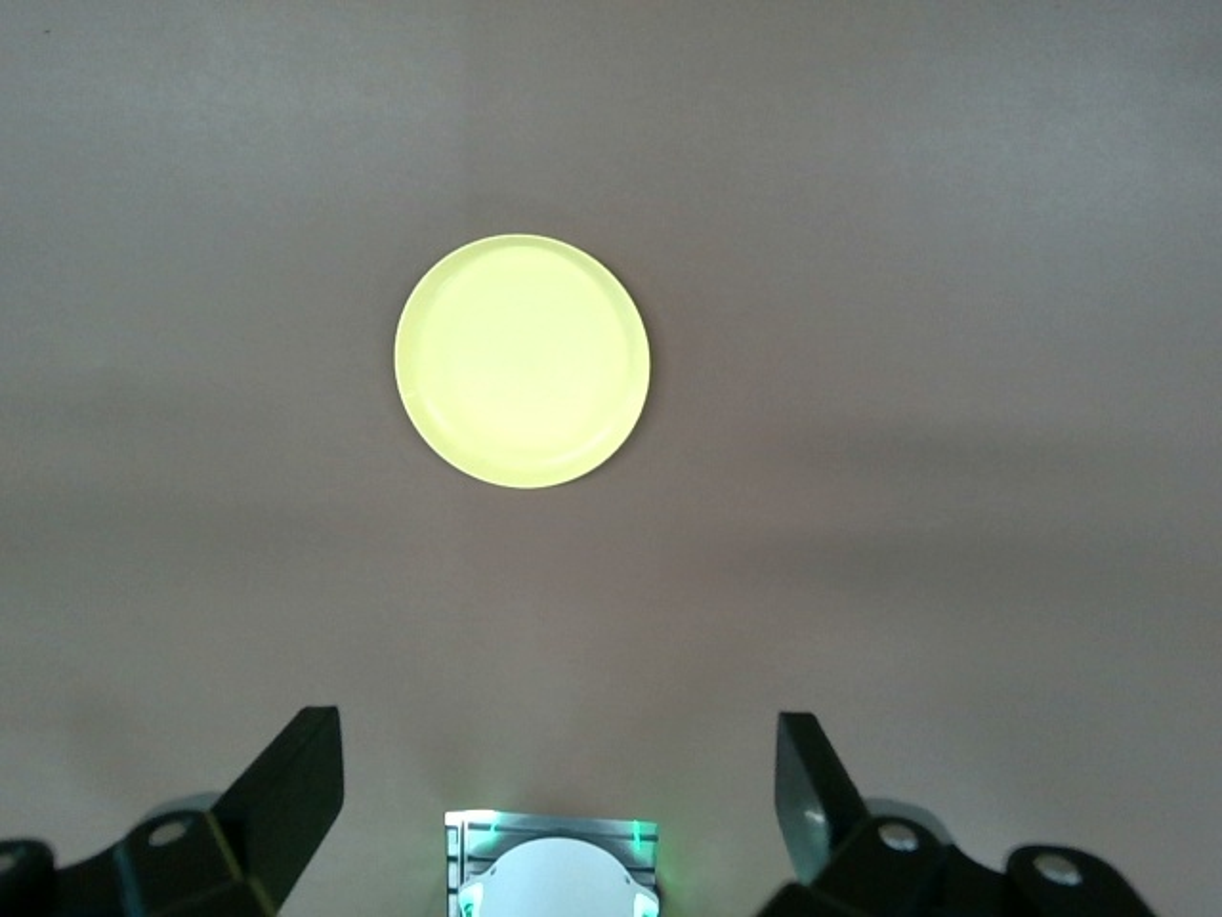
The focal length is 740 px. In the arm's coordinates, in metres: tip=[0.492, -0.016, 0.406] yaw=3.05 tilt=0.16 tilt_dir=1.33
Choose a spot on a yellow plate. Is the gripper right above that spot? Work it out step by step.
Yellow plate: at (522, 362)
Spot straight below the gripper: (608, 395)
Gap right in the picture ≈ -0.064 m
Gap up in the picture ≈ 0.025 m
Picture right, in the arm's axes = (cos(yaw), sin(yaw)) = (cos(3.05), sin(3.05)) = (-0.996, 0.091)
Picture up, in the arm's axes = (-sin(yaw), cos(yaw)) = (-0.091, -0.996)
Move = gap right × picture right + gap up × picture up = -0.064 × (-0.996, 0.091) + 0.025 × (-0.091, -0.996) = (0.061, -0.031) m
Target = tip + move = (0.492, -0.016) + (0.061, -0.031) = (0.553, -0.047) m
Distance to move = √(0.061² + (-0.031)²) = 0.068 m
Lined up (within 0.02 m)? 0.068 ≥ 0.02, so no
